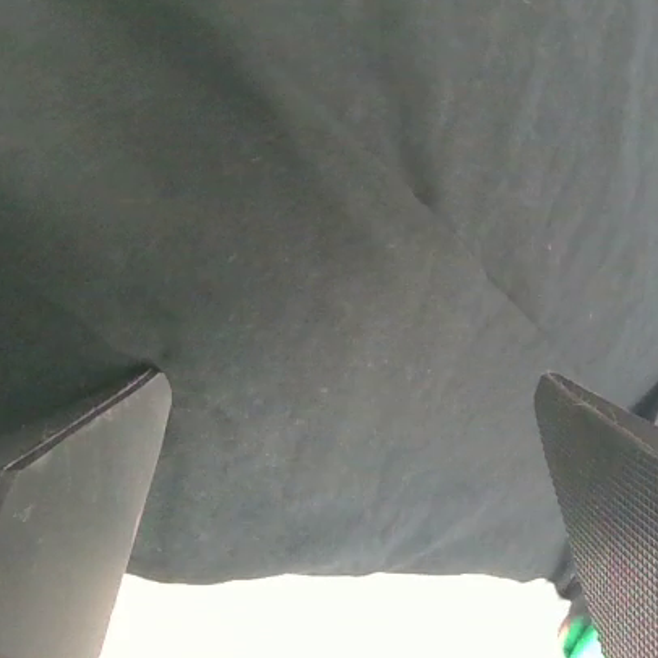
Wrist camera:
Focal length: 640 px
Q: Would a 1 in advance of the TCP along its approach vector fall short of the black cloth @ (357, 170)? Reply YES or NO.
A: YES.
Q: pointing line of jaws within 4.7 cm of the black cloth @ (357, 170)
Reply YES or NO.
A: YES.
